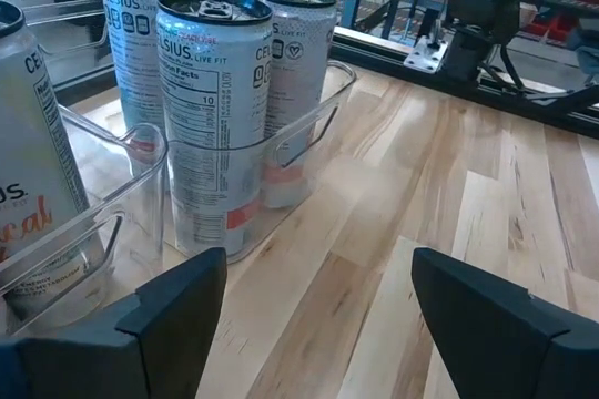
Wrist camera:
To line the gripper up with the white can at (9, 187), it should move 125 millimetres left and 12 millimetres up.
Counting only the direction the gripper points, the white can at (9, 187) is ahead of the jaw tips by 41 millimetres.
